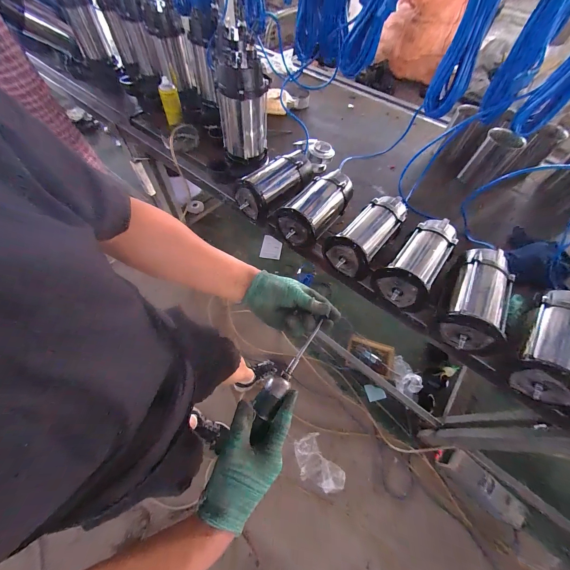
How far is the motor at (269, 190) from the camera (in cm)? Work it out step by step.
Opposite edges: (239, 209), (304, 154)
Physical size ≈ 27.8 cm
Apparent size = sqrt((304 - 239)^2 + (209 - 154)^2) = 85 px
Focal length ≈ 250 px
Distance = focal length * physical size / apparent size = 250 * 27.8 / 85 = 81.8 cm
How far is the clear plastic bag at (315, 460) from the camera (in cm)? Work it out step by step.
Opposite edges: (298, 440), (334, 493)
Physical size ≈ 29.9 cm
Apparent size = sqrt((334 - 298)^2 + (493 - 440)^2) = 64 px
Distance = focal length * physical size / apparent size = 250 * 29.9 / 64 = 116.8 cm
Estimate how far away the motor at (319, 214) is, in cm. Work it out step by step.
Opposite edges: (283, 238), (350, 180)
Physical size ≈ 27.3 cm
Apparent size = sqrt((350 - 283)^2 + (238 - 180)^2) = 89 px
Distance = focal length * physical size / apparent size = 250 * 27.3 / 89 = 76.7 cm
